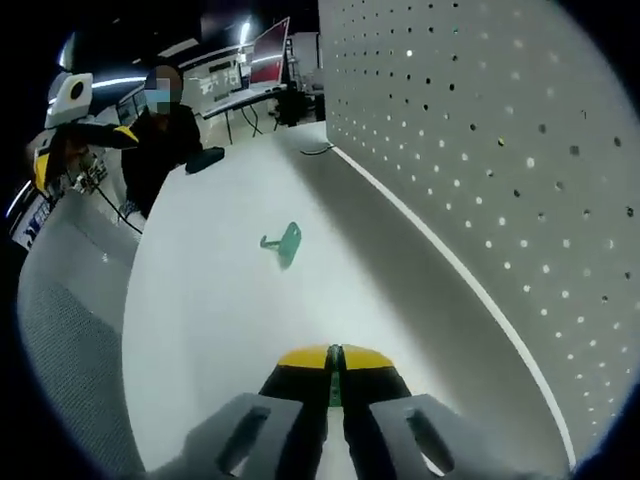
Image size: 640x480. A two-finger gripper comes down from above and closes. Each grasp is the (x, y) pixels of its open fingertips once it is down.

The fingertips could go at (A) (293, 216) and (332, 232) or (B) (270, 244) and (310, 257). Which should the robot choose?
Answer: B

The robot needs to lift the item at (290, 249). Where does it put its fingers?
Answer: [[278, 243], [306, 248]]

